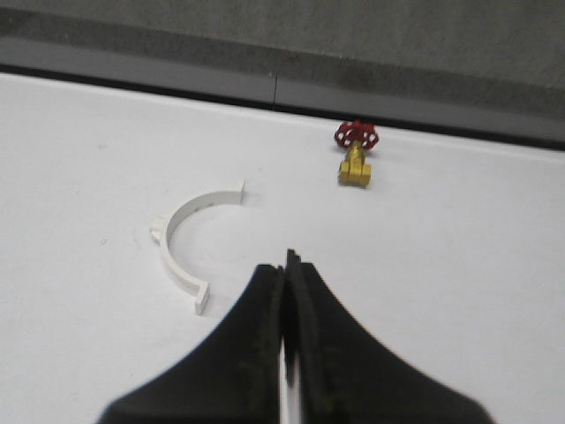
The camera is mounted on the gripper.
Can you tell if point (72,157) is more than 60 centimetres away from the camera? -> No.
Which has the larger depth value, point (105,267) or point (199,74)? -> Point (199,74), it's more distant.
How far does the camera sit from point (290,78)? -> That's 54.8 centimetres.
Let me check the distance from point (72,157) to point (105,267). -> Around 15.9 centimetres, point to point.
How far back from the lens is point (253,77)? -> Around 55.5 centimetres.
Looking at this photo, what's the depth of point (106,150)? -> Somewhere near 49.6 centimetres.
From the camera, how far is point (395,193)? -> Its depth is about 48.9 centimetres.
